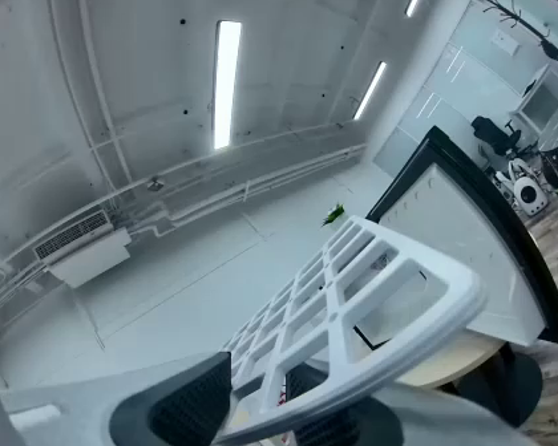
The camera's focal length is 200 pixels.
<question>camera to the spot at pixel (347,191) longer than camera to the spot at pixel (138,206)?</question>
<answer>yes</answer>
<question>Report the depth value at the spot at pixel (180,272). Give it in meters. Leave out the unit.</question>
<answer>2.44</answer>
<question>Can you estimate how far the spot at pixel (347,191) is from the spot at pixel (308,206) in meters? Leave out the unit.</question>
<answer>1.19</answer>
